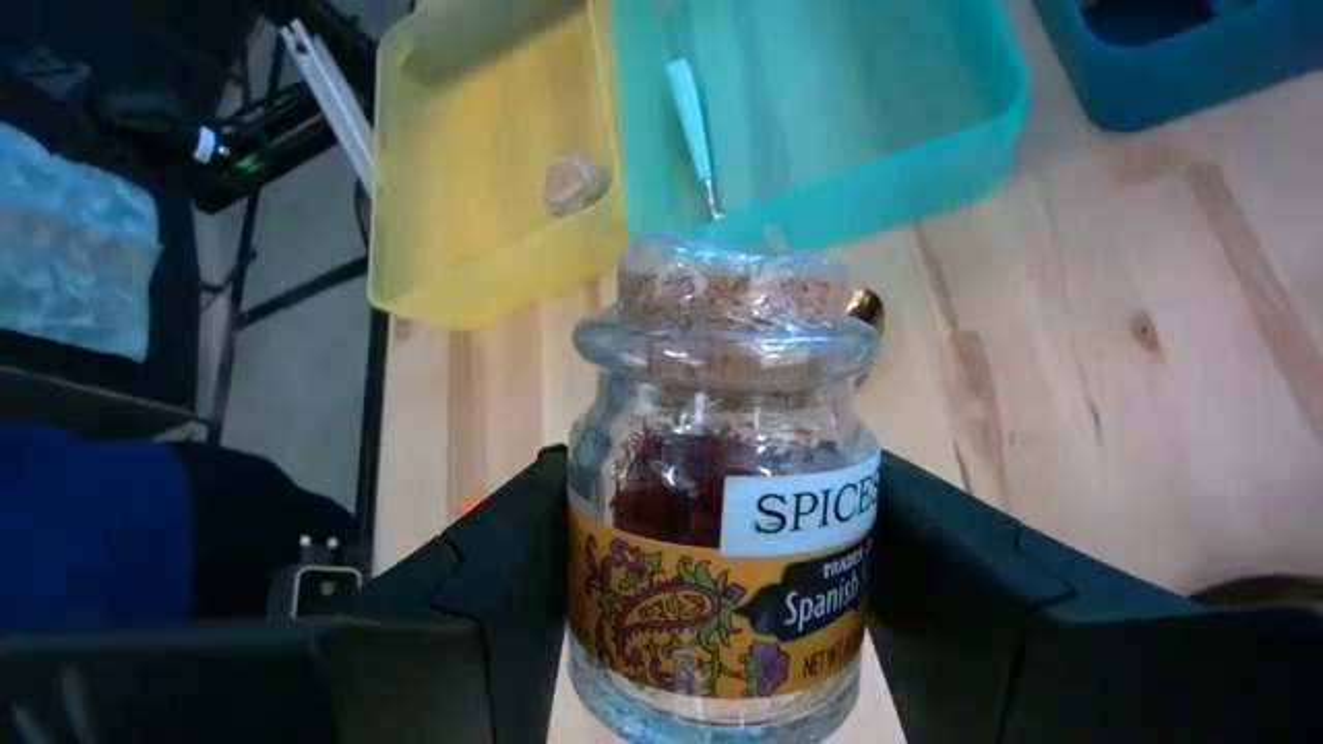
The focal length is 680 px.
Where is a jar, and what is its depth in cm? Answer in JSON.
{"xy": [724, 447], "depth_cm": 7.5}
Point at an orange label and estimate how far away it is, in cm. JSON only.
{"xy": [714, 627], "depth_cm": 7.6}
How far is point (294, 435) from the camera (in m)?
1.933
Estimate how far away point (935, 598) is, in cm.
7.4
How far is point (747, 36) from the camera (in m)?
0.435
